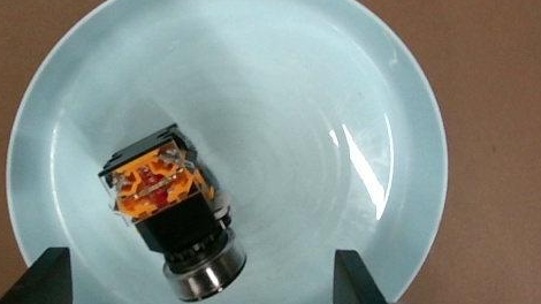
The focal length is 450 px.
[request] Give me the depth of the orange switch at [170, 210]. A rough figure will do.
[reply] 18 centimeters.
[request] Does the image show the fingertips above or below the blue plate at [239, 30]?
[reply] Below.
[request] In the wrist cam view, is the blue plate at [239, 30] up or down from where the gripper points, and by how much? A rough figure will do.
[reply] Up 9 centimeters.
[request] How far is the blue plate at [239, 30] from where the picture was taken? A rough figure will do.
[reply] 19 centimeters.
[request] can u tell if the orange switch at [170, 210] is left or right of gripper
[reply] Left.
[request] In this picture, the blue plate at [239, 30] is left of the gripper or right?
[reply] Right.
